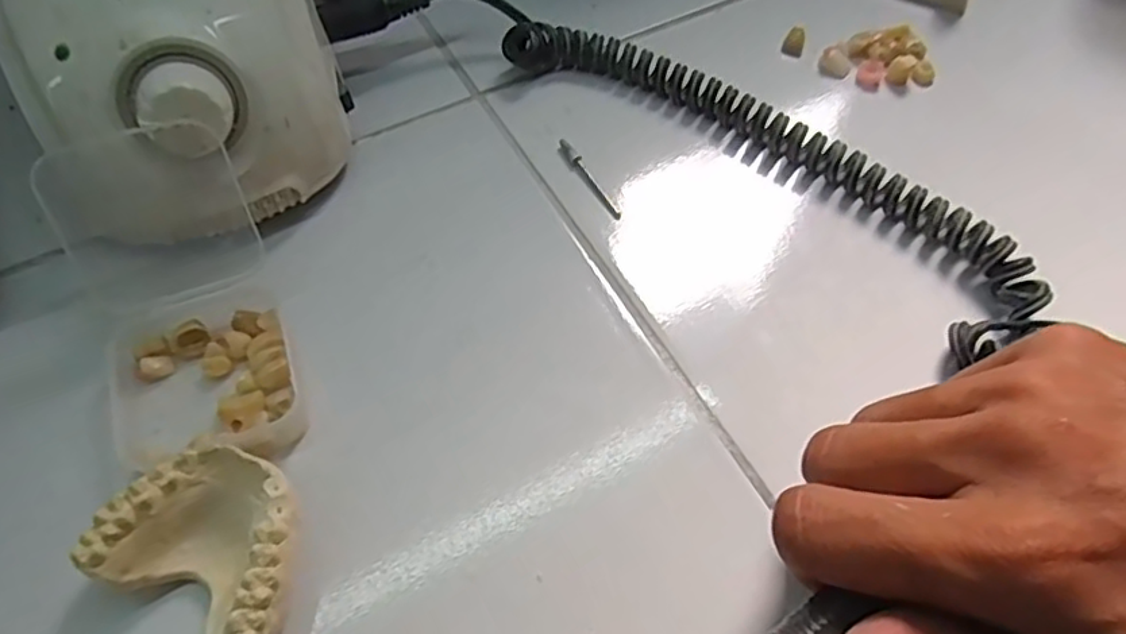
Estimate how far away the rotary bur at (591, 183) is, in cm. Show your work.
Endpoints: (560, 139), (618, 220)
Physical size ≈ 4.1 cm
Apparent size = √((618 - 560)² + (220 - 139)²) = 100 px
Focal length ≈ 750 px
Depth = focal length · physical size / apparent size = 750 · 4.1 / 100 = 30.7 cm
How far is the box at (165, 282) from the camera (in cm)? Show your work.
Endpoints: (154, 125), (261, 456)
Physical size ≈ 11.2 cm
Apparent size = √((261 - 154)² + (456 - 125)²) = 348 px
Depth = focal length · physical size / apparent size = 750 · 11.2 / 348 = 24.1 cm
